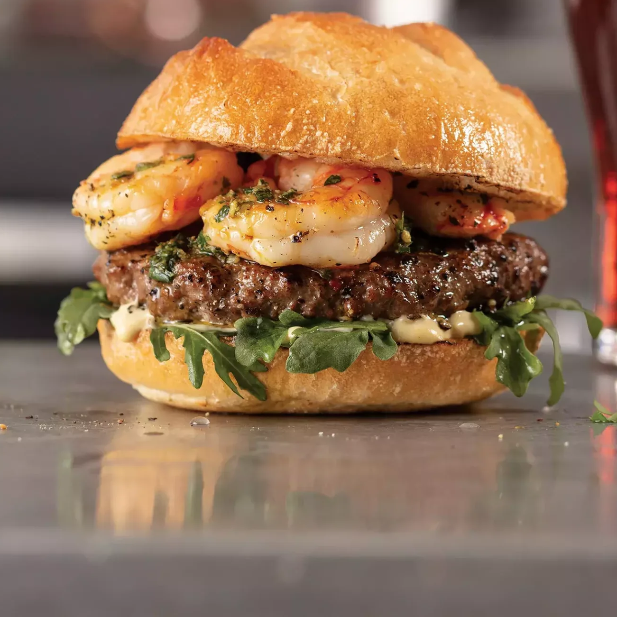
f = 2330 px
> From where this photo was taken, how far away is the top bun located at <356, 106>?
Maybe 526 mm.
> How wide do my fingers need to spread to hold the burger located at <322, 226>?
About 109 mm.
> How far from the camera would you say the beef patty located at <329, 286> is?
The depth is 534 mm.
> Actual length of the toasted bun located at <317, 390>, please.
About 99 mm, I think.
